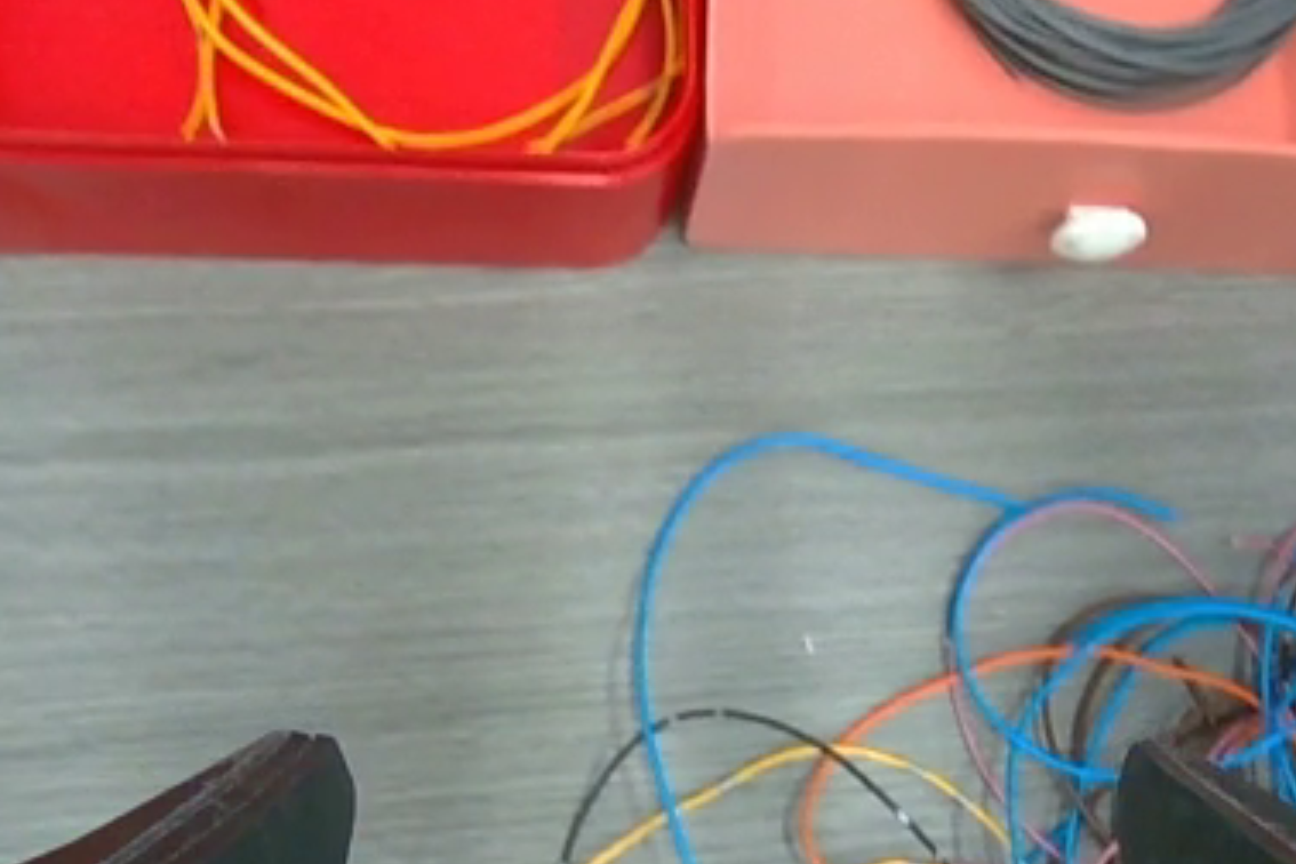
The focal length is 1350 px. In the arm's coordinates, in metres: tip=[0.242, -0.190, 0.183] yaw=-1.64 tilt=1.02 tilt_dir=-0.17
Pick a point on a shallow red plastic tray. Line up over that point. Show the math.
Shallow red plastic tray: pixel (66, 53)
Where the gripper would land: (612, 788)
Gap right in the image ≈ -0.128 m
Gap up in the image ≈ 0.166 m
Image right, in the arm's axes = (cos(yaw), sin(yaw)) = (cos(-1.64), sin(-1.64)) = (-0.069, -0.998)
Image up, in the arm's axes = (-sin(yaw), cos(yaw)) = (0.998, -0.069)
Move = gap right * image right + gap up * image up = -0.128 * (-0.069, -0.998) + 0.166 * (0.998, -0.069) = (0.175, 0.116) m
Target = tip + move = (0.242, -0.190) + (0.175, 0.116) = (0.417, -0.074) m
Distance to move = sqrt(0.175^2 + 0.116^2) = 0.210 m
Lined up already (within 0.02 m)? 0.210 >= 0.02, so no
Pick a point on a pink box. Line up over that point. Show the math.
Pink box: pixel (869, 128)
Where the gripper would land: (612, 788)
Gap right in the image ≈ 0.043 m
Gap up in the image ≈ 0.128 m
Image right, in the arm's axes = (cos(yaw), sin(yaw)) = (cos(-1.64), sin(-1.64)) = (-0.069, -0.998)
Image up, in the arm's axes = (-sin(yaw), cos(yaw)) = (0.998, -0.069)
Move = gap right * image right + gap up * image up = 0.043 * (-0.069, -0.998) + 0.128 * (0.998, -0.069) = (0.125, -0.052) m
Target = tip + move = (0.242, -0.190) + (0.125, -0.052) = (0.367, -0.242) m
Distance to move = sqrt(0.125^2 + (-0.052)^2) = 0.135 m
Lined up already (within 0.02 m)? 0.135 >= 0.02, so no
